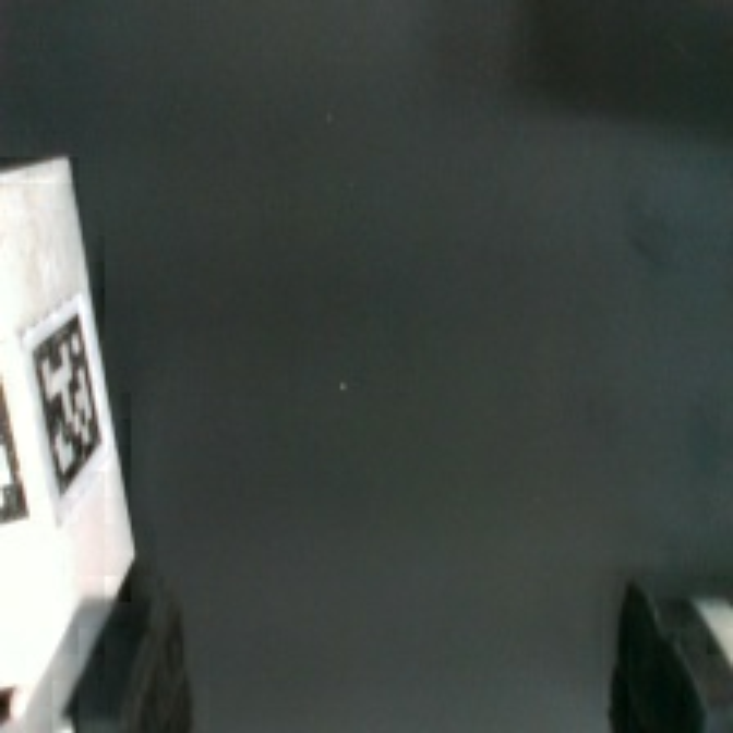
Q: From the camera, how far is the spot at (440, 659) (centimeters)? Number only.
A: 15.2
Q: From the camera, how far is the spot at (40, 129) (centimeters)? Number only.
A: 12.6
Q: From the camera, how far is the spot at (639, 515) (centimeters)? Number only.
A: 14.6
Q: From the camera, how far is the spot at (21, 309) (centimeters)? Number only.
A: 10.7
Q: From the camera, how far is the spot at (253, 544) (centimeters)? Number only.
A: 14.5
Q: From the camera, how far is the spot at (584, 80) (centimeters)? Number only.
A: 12.7
